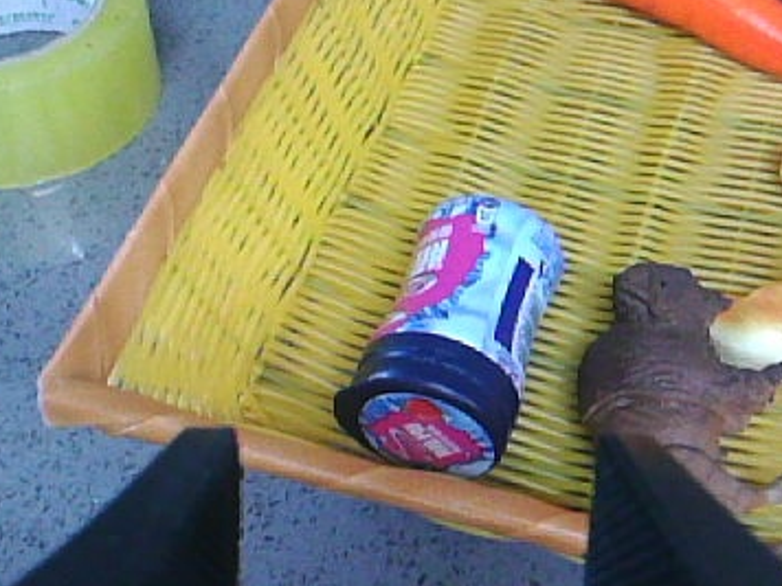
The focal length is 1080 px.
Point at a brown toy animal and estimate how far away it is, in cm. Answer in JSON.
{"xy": [655, 382], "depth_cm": 31.7}
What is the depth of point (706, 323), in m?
0.33
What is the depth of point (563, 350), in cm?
35.4
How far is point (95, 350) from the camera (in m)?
0.27
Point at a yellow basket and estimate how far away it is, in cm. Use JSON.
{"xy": [427, 62], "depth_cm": 44.3}
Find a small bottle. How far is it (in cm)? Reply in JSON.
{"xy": [431, 402], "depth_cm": 28.8}
